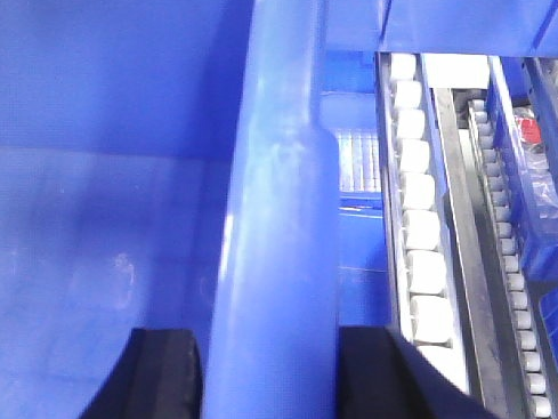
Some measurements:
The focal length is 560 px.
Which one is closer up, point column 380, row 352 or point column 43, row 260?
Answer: point column 380, row 352
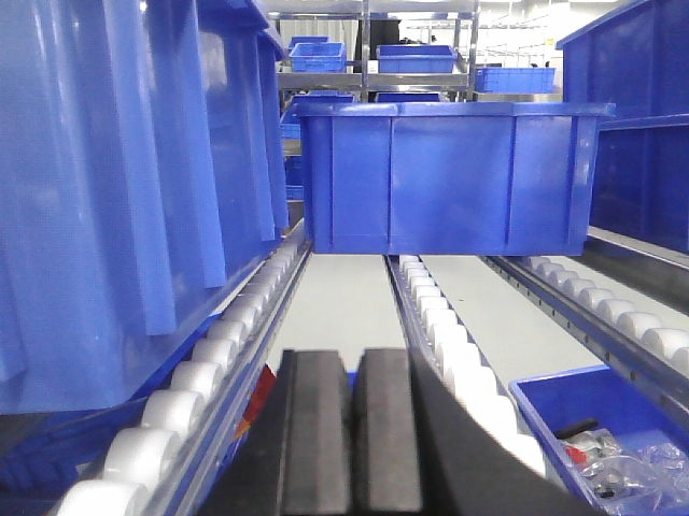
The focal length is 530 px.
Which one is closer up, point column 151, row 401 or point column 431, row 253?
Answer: point column 151, row 401
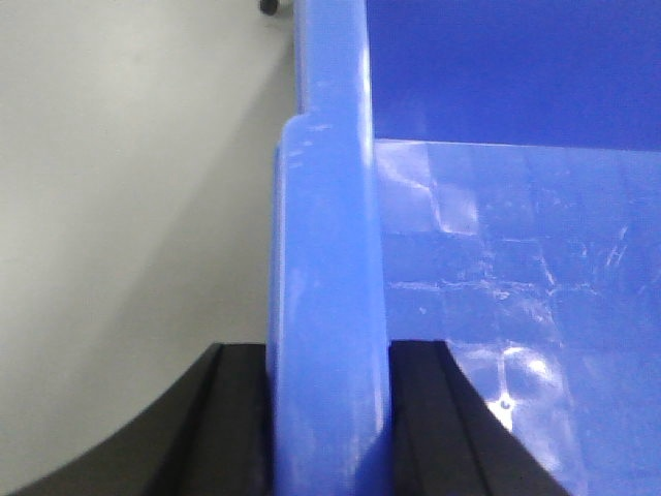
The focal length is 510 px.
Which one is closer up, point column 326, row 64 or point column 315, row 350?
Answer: point column 315, row 350
